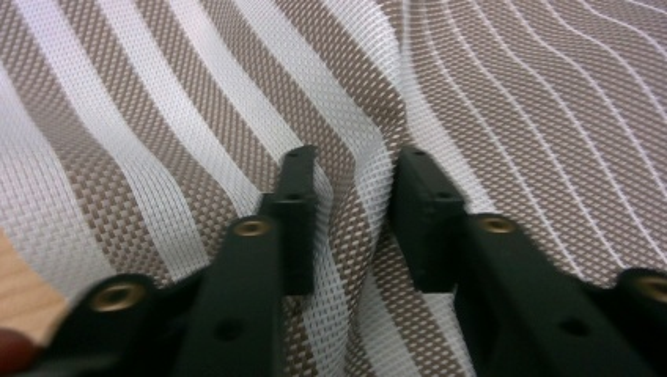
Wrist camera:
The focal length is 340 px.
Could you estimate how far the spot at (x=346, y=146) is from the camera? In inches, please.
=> roughly 4.6 inches
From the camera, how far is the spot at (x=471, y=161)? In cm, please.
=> roughly 13.3 centimeters
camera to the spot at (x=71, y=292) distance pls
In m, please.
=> roughly 0.092 meters
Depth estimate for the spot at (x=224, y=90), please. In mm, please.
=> roughly 131 millimeters
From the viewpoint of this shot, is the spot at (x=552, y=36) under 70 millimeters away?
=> nope
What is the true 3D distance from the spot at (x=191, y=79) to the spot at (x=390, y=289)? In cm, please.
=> roughly 10.6 centimeters
